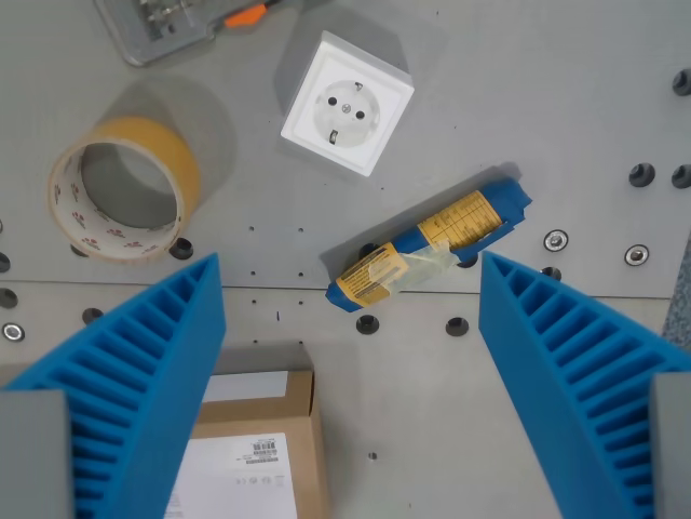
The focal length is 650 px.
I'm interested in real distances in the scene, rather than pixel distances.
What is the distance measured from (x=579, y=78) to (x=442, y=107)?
3.53 inches

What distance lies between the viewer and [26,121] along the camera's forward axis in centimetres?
43.8

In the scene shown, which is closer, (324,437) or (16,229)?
(16,229)

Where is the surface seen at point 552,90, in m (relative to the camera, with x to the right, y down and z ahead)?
(0.133, -0.116, 0.432)

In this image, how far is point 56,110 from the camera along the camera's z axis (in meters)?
0.435

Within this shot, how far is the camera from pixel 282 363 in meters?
0.527

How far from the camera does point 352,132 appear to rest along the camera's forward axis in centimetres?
40.6

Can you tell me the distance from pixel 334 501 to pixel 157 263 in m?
0.273

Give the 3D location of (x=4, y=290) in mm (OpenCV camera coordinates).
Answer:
(-258, 18, 494)

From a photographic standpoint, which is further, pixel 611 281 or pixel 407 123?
pixel 611 281

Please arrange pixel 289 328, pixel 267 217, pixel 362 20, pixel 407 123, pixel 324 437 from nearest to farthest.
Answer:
pixel 362 20
pixel 407 123
pixel 267 217
pixel 289 328
pixel 324 437

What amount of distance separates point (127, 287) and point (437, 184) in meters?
0.242

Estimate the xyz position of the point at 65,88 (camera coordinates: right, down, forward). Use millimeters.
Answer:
(-185, -116, 428)

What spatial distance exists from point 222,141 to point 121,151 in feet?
0.229

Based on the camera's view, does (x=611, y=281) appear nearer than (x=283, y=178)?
No

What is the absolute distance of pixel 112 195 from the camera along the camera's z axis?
0.462 meters

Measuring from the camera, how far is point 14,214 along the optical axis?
0.467m

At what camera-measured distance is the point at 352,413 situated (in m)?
0.549

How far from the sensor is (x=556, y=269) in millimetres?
492

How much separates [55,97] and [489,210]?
0.296 meters

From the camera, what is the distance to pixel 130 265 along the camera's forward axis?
1.593ft

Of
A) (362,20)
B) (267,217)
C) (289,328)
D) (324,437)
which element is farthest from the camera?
(324,437)

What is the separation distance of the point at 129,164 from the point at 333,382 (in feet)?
0.757
